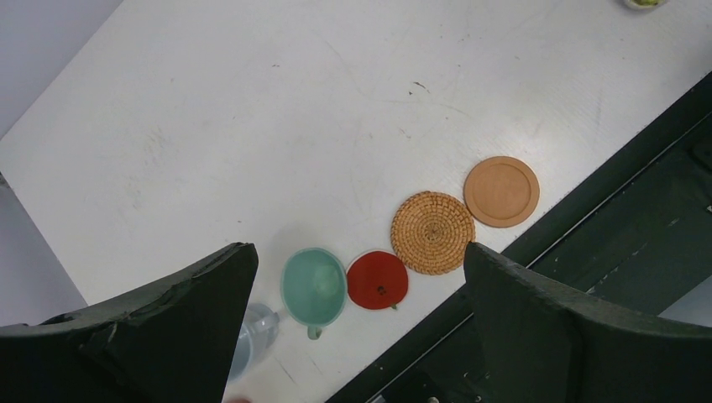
From the grey-blue cup at pixel (252, 336), the spot where the mint green cup at pixel (314, 285) is lies, in the camera's frame, 6.3 cm to the right, 4.3 cm up and 7.6 cm forward.
Which way the grey-blue cup at pixel (252, 336) moves to reach the red coaster at pixel (377, 280), left or right in the image: right.
